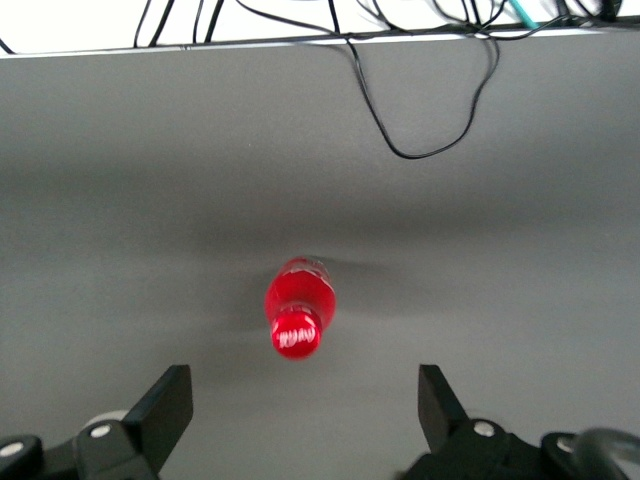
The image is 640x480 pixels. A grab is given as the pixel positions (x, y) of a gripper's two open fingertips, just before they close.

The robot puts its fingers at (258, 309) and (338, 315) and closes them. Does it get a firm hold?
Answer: Yes

